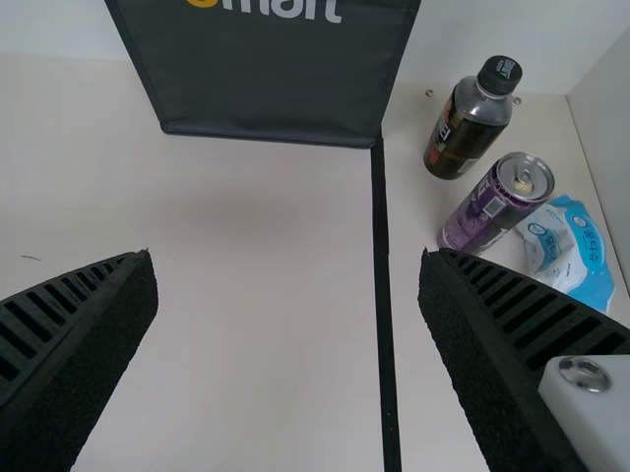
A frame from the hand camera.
Would tapping the purple can located at (519, 182) from the right move it closer to the middle of the image?
=> yes
If the photo were flipped upside down, which of the blue-white packet located at (565, 251) or the bottle located at (477, 110) would end up nearer the bottom edge?
=> the bottle
With the camera held level facing north, which way from centre lies the purple can located at (519, 182), east or west?
=> east
To reach the blue-white packet located at (565, 251) from the image centre, should the gripper move towards or away from the image's right edge?
=> towards
Trimming the picture strip by strip from its bottom, does the purple can located at (519, 182) survive longer than the bottle located at (477, 110)?
=> no
